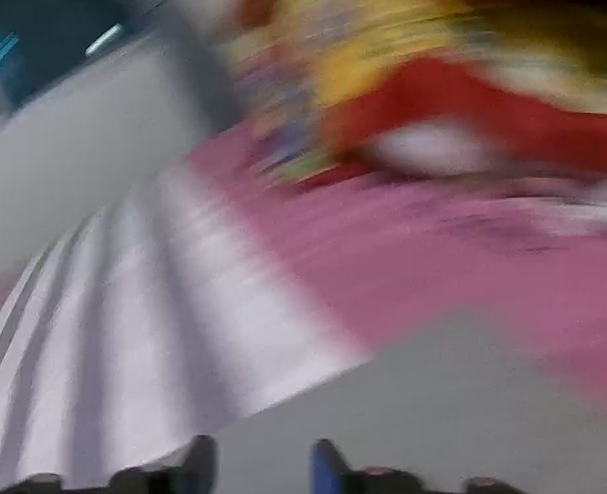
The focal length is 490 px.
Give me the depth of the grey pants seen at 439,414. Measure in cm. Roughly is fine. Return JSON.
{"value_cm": 23}
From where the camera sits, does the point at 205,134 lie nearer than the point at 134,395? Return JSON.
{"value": false}
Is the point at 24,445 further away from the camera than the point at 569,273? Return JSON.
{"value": true}
